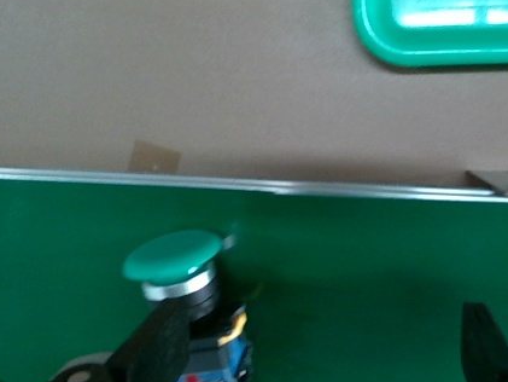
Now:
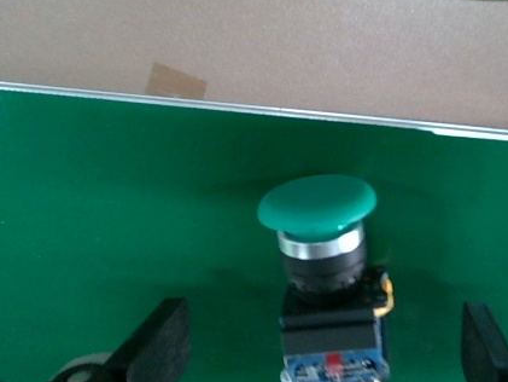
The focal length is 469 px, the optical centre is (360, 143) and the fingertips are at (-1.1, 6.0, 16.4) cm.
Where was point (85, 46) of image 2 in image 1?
[78, 128]
